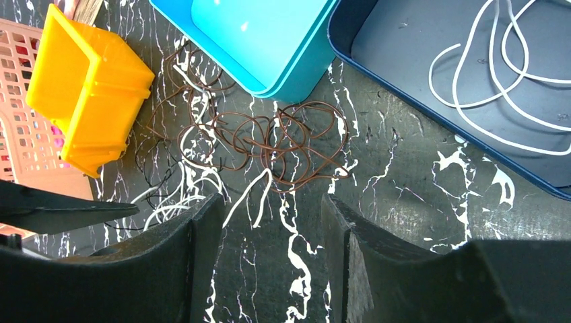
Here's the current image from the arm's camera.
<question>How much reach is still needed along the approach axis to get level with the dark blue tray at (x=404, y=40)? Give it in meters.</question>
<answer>0.133 m</answer>
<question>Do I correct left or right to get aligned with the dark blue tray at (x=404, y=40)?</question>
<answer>Right</answer>
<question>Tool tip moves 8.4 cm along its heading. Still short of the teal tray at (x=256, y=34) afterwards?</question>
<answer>Yes</answer>
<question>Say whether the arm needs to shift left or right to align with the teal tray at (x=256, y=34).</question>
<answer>Left</answer>
